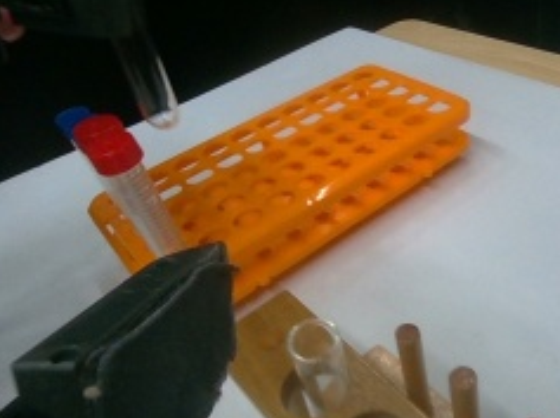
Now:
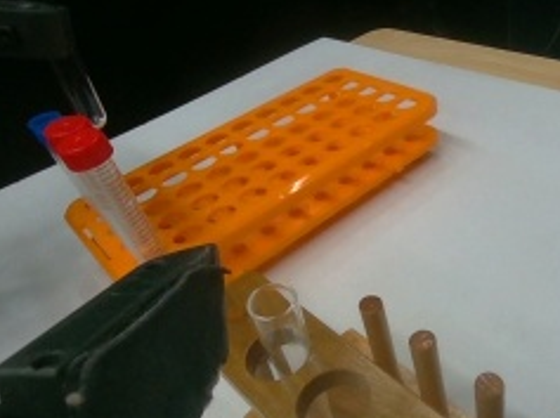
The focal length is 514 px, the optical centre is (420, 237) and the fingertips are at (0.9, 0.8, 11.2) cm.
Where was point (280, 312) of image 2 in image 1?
[323, 350]
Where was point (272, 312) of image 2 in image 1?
[315, 352]
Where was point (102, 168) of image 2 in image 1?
[132, 173]
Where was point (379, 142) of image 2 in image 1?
[409, 147]
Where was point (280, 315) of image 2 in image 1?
[322, 354]
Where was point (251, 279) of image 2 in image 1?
[289, 306]
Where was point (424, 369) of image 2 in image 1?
[463, 410]
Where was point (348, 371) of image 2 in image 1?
[386, 413]
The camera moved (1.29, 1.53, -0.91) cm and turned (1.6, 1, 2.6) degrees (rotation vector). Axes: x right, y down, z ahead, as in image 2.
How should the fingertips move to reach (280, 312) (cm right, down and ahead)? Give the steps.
Match in image 1: (323, 350)
Lens distortion: small
Corrected for the turn = (323, 350) rotated by (-1.6, -1, -2.6) degrees = (319, 370)
Shift in y = 370 − 312 = 58 px
Pixels from centre = 370 − 237 = 133 px
Depth = (focal length × move down − pixels from centre × move ahead) / shift = (514 × 1.53 − 133 × (-0.91)) / 58 = (786.42 − (-121.03)) / 58 = 907.45 / 58 = 15.6 cm
Right of the camera = (x − centre x) × depth / focal length = (280 − 420) × 15.6 / 514 = -4.2 cm
Down from the camera = (y − centre y) × depth / focal length = (312 − 237) × 15.6 / 514 = 2.3 cm
Offset = (right, down, depth) − fingertips = (-4.2, 2.3, 15.6) − (0.9, 0.8, 11.2) = (-5.1, 1.5, 4.4) cm
Would the fingertips close on that exact spot? no
